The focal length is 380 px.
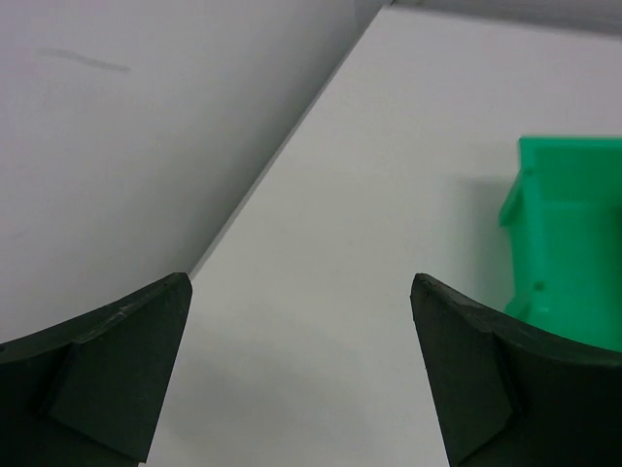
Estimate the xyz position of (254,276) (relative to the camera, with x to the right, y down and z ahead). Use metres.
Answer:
(-0.058, 0.037, 0.371)

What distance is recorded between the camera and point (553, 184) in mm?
316

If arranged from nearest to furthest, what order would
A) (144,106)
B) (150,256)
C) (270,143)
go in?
(144,106) → (150,256) → (270,143)

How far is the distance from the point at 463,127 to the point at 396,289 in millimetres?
196

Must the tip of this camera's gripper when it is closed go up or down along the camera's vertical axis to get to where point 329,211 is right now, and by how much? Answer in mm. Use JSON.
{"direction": "up", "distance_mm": 44}

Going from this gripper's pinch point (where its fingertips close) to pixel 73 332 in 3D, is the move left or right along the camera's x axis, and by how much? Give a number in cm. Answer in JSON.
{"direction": "left", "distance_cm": 5.0}

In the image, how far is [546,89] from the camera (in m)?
0.401

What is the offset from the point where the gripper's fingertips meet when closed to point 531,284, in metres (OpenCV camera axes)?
(0.144, 0.013, 0.090)

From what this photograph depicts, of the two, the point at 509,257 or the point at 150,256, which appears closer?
the point at 509,257

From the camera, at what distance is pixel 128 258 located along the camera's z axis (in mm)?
422

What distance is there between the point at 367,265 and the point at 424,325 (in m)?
0.218

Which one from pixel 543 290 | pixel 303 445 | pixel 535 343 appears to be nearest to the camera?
pixel 535 343

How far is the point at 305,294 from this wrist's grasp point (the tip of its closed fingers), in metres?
0.204

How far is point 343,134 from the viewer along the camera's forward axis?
1.419 feet

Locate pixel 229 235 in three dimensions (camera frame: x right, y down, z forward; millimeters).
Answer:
(-89, -3, 403)

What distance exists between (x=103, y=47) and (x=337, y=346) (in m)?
0.320

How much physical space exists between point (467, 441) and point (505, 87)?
1.393 feet

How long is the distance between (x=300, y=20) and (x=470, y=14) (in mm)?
236

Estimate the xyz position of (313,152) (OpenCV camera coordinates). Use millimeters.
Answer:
(0, -98, 430)

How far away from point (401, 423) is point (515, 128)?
0.306 metres

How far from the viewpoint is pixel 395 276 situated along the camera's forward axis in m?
0.339

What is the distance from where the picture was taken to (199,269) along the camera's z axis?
0.394m

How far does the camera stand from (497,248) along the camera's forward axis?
1.087 ft

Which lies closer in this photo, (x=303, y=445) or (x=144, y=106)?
(x=303, y=445)

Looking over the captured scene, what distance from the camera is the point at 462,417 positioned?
0.324 ft

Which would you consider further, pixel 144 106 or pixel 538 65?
pixel 538 65

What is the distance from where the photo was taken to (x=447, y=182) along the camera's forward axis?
0.373 metres
